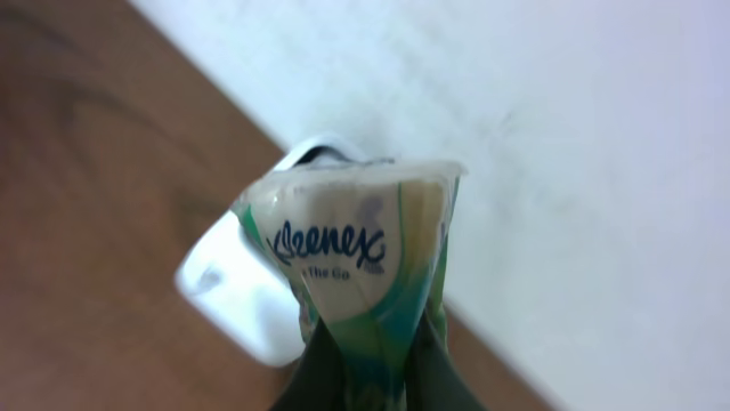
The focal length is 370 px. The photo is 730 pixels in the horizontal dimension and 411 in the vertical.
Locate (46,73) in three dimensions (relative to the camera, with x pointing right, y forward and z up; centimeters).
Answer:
(-22.2, 25.8, 9.2)

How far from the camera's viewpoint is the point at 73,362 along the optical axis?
7.66 inches

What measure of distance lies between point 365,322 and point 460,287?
0.958ft

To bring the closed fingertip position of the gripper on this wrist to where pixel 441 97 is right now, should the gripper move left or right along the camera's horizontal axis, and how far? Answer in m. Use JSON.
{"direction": "right", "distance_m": 0.054}

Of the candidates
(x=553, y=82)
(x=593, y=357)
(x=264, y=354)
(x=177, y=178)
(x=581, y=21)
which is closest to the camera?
(x=581, y=21)

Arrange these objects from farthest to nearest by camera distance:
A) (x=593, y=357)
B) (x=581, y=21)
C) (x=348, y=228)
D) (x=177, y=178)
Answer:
1. (x=593, y=357)
2. (x=177, y=178)
3. (x=581, y=21)
4. (x=348, y=228)

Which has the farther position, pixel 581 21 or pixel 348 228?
pixel 581 21

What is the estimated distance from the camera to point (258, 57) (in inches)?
11.81

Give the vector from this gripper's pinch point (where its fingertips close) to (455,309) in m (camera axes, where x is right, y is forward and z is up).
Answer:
(0.087, 0.246, -0.063)

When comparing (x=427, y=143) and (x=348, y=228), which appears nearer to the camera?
(x=348, y=228)

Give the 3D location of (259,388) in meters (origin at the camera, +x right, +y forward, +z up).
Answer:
(-0.064, 0.232, -0.116)

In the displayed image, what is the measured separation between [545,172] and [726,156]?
0.280 feet

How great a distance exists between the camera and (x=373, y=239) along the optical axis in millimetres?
70

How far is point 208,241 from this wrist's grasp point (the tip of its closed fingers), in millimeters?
142

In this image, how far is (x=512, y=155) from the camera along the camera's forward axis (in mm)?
245

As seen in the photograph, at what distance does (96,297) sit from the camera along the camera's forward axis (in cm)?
21.2

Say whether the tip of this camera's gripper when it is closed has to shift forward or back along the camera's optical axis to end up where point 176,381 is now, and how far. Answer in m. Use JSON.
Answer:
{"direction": "forward", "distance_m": 0.118}

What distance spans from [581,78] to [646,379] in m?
0.262

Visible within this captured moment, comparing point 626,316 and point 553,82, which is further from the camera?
point 626,316

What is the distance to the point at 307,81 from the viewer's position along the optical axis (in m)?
0.290

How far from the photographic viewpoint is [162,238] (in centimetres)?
24.5

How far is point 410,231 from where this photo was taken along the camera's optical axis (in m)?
0.070

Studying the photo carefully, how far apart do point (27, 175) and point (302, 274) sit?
24.6cm

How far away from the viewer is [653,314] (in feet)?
0.864

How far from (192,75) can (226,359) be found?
23.4 centimetres

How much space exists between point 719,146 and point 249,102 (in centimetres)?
32.4

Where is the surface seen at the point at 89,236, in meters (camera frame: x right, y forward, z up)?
(-0.167, 0.225, -0.020)
